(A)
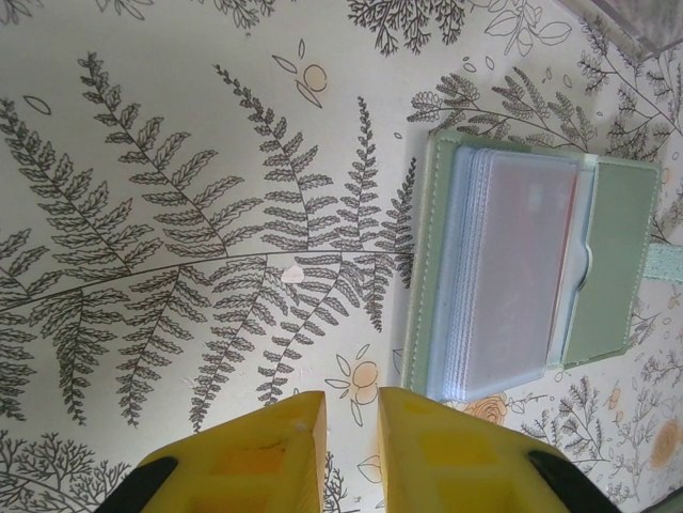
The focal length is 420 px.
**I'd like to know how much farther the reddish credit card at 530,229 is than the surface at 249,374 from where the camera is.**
About 3.3 cm.

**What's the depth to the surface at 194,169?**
It's 10.8 cm away.

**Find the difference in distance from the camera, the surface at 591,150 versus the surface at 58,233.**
Approximately 9.7 cm.

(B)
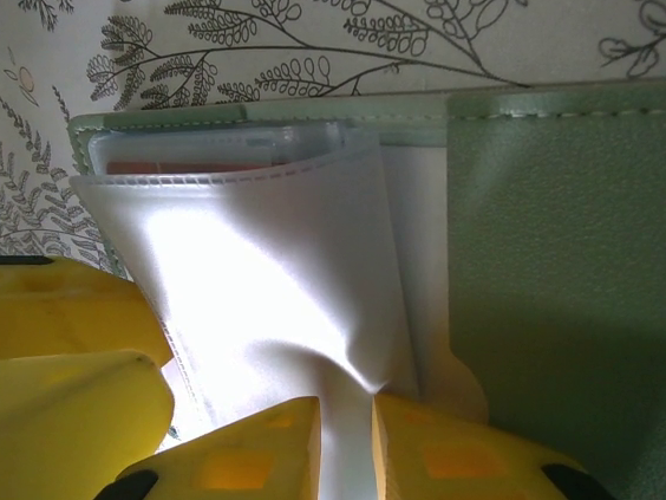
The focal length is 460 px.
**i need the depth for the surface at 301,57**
The camera is 8.1 cm from the surface at 301,57.

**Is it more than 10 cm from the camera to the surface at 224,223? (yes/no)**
no

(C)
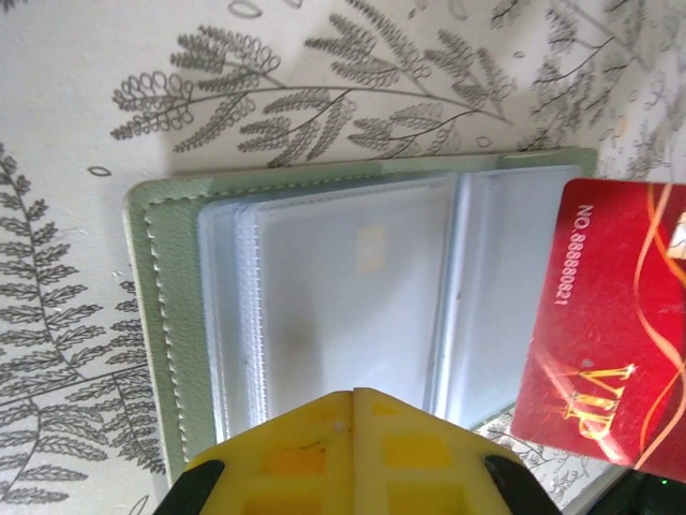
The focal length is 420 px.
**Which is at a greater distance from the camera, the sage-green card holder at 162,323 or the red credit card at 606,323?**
The red credit card is deeper.

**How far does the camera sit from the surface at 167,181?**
The depth is 7.2 cm.

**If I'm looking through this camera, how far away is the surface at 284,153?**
Roughly 9.0 cm from the viewpoint.

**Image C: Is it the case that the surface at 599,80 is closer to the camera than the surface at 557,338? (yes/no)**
no

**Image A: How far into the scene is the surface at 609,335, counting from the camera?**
I'd say 22.0 cm.

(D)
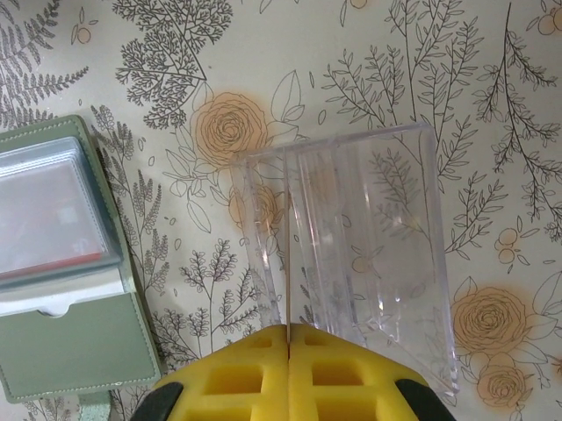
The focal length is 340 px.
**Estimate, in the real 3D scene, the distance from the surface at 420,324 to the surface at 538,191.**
My estimate is 9.2 cm.

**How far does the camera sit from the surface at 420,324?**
The depth is 18.8 cm.

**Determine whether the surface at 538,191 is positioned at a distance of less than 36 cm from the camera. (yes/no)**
yes

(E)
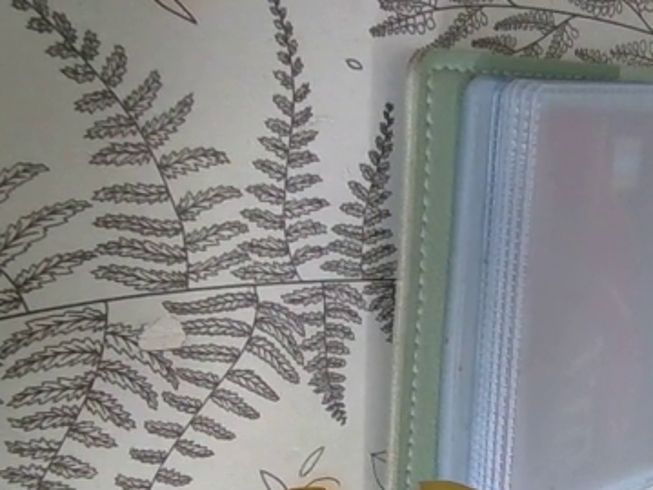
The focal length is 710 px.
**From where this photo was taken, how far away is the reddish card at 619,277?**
Depth: 14.9 cm.

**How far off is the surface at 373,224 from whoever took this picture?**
Close to 13.4 cm.

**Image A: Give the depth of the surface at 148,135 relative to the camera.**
I'd say 10.1 cm.

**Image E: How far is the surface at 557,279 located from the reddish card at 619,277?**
Just about 1.9 cm.

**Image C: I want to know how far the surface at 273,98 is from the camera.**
8.5 cm from the camera.

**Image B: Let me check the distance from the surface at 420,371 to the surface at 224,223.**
That's roughly 4.5 cm.

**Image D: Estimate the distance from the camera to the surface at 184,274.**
Its depth is about 19.6 cm.

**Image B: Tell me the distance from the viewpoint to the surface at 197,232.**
Approximately 7.9 cm.

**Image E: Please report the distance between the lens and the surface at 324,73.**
Somewhere near 12.4 cm.

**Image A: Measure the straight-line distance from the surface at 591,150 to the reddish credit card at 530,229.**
6.8 cm or so.

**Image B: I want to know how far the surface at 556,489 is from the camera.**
About 5.7 cm from the camera.

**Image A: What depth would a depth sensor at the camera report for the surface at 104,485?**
About 11.2 cm from the camera.

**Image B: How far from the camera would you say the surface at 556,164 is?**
Depth: 6.1 cm.

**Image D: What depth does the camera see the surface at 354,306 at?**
That's 18.3 cm.

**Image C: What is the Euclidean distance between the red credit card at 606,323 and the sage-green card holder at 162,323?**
Roughly 10.3 cm.

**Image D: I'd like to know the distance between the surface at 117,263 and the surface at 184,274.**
They're about 3.9 cm apart.

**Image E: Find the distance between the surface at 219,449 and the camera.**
It's roughly 12.8 cm from the lens.

